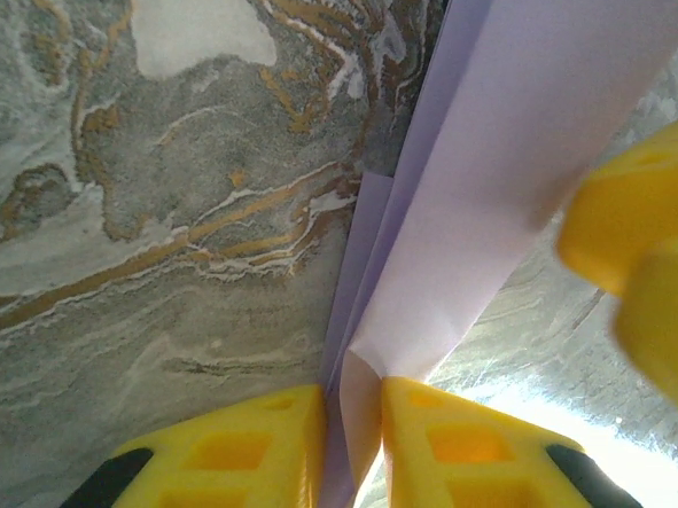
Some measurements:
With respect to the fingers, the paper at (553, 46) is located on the right.
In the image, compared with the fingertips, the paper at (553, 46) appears higher.
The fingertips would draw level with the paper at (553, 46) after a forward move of 27 millimetres.
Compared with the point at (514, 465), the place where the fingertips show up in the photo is higher.
